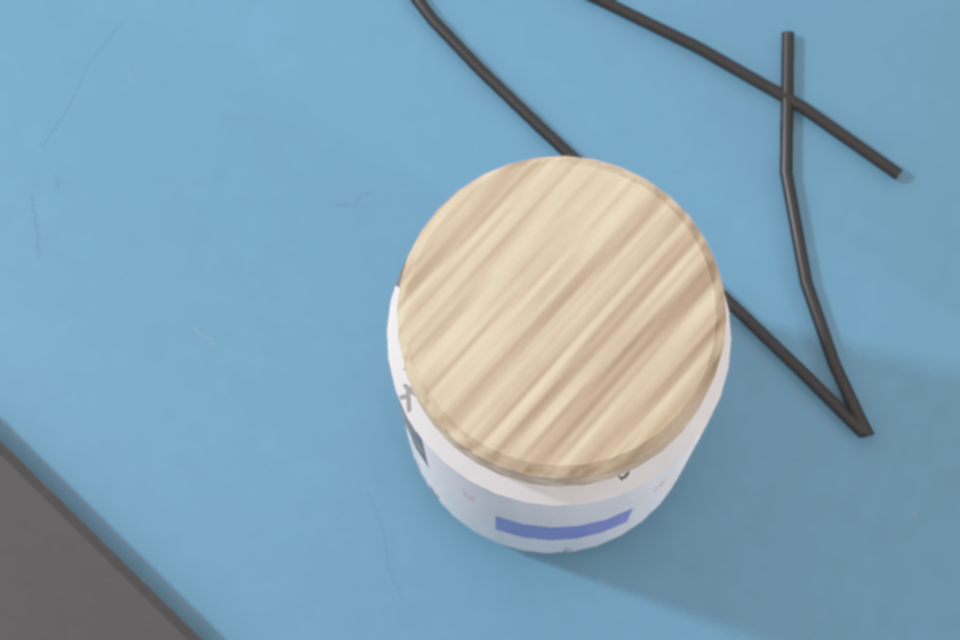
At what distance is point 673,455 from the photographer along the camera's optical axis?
16.59 inches

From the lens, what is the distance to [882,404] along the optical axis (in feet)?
1.689

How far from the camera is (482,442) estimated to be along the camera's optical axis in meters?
0.403

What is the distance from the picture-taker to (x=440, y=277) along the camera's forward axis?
0.409 metres

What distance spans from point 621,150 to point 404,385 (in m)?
0.126

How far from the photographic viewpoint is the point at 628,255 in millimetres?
410

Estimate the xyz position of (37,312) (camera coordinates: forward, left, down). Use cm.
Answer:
(52.1, 10.3, -0.2)

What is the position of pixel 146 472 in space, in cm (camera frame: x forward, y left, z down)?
(51.3, 7.6, 3.5)

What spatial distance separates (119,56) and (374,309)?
87mm

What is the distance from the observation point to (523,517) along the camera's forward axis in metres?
0.444

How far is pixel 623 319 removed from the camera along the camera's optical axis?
1.336ft

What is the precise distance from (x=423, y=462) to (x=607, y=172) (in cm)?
8.7

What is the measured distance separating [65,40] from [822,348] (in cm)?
19.3

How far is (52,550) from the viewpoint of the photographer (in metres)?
0.498

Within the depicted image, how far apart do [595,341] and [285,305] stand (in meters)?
0.132

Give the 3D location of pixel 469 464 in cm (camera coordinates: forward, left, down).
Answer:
(42.0, 0.2, 2.7)

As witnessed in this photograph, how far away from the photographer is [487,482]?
42.0 centimetres

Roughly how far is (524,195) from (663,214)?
2.6 centimetres
